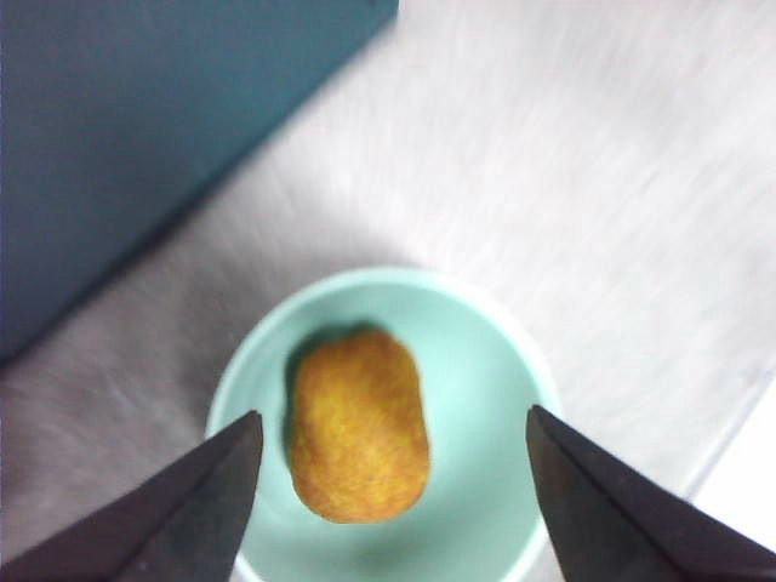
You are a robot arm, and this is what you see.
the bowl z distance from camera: 20.9 cm
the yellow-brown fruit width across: 5.1 cm
